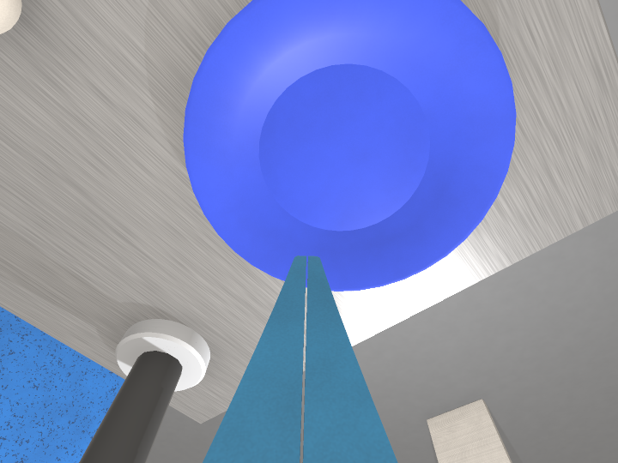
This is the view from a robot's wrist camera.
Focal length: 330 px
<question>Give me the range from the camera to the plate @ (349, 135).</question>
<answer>about 22.3 centimetres</answer>
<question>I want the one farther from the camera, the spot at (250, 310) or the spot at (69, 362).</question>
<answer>the spot at (69, 362)</answer>
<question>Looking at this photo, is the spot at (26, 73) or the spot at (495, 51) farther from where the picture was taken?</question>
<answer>the spot at (26, 73)</answer>
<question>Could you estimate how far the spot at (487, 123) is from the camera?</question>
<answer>about 20.2 centimetres</answer>
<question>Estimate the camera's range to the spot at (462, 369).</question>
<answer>about 160.6 centimetres</answer>
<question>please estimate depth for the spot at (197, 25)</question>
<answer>about 19.6 centimetres</answer>
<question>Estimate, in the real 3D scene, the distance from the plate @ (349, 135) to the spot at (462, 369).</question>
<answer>about 172.7 centimetres</answer>
